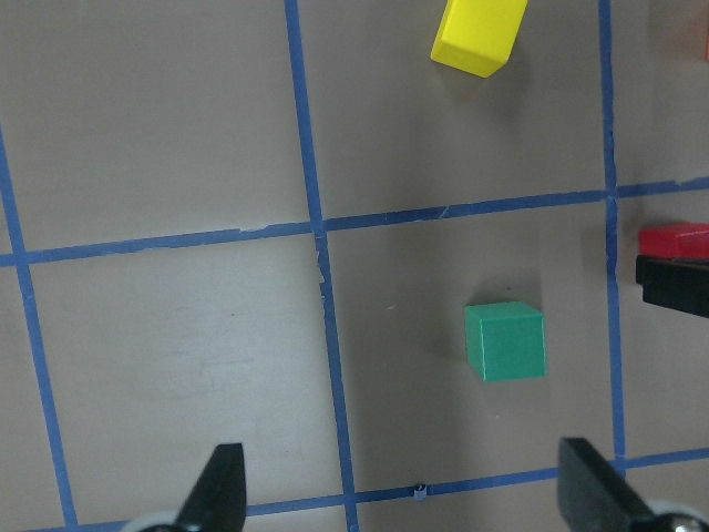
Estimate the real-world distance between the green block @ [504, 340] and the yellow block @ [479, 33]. 219 mm.
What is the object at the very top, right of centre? A yellow block
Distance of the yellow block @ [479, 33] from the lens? 354 mm.
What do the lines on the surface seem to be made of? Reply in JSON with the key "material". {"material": "tape"}
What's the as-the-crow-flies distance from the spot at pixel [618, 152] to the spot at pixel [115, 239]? 411 mm.
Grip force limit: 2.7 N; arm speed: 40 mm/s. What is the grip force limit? 2.7 N
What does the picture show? A grey surface marked with a grid of blue lines, with a few coloured blocks on it and dark gripper fingers at the bottom edge.
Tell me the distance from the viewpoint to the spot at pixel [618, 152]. 417 mm.
